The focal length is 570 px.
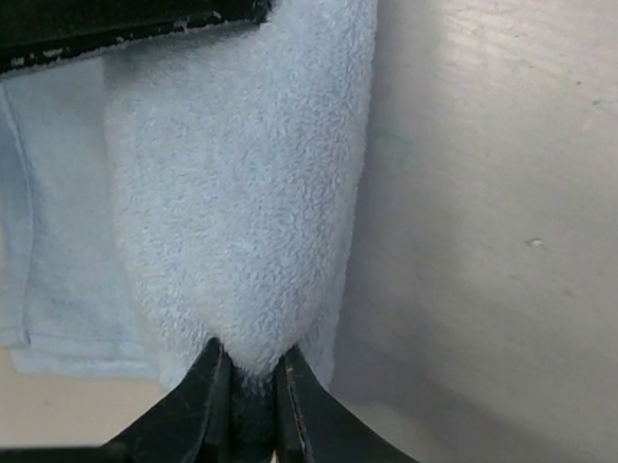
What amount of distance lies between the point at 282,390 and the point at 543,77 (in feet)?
0.315

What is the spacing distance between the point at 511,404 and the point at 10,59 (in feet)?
0.487

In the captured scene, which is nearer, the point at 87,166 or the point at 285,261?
the point at 285,261

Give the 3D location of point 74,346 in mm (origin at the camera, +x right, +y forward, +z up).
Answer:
(-94, 217, -46)

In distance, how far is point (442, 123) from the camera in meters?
0.155

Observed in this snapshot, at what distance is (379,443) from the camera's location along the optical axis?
8.4 cm

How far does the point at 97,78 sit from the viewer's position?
0.666ft

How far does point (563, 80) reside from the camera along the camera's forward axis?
0.140 meters

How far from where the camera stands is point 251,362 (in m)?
0.123

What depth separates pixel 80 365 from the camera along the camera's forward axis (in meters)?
0.218

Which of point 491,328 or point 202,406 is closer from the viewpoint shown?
point 202,406

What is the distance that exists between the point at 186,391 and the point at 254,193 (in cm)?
5.0

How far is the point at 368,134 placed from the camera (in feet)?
0.544

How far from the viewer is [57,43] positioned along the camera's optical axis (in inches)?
5.11

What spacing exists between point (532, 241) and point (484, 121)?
0.032m

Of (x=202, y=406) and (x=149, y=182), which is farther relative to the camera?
(x=149, y=182)

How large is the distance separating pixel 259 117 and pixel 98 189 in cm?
10.0

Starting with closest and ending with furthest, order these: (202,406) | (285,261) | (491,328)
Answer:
(202,406) < (285,261) < (491,328)

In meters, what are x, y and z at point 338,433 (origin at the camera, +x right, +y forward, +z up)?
(0.005, 0.087, -0.031)

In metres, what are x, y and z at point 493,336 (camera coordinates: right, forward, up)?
(0.048, 0.150, -0.028)

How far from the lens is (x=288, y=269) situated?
12.8cm

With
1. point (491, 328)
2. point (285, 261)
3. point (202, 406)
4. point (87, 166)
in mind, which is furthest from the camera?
point (87, 166)

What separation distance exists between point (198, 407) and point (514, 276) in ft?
0.294
